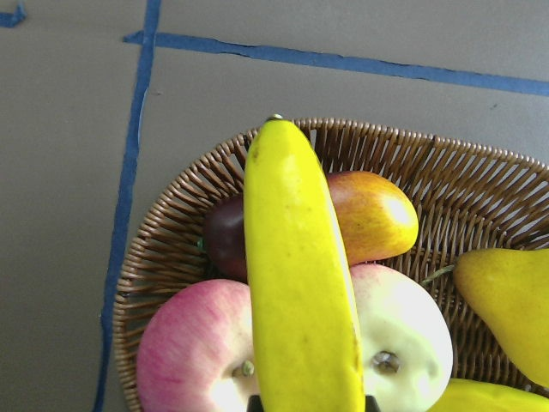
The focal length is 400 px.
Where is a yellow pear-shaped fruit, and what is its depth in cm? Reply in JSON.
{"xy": [502, 282], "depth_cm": 22.9}
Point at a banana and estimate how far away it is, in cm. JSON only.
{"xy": [304, 308], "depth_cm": 12.8}
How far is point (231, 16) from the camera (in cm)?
28.0
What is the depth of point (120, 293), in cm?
22.6
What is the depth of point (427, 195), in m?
0.26
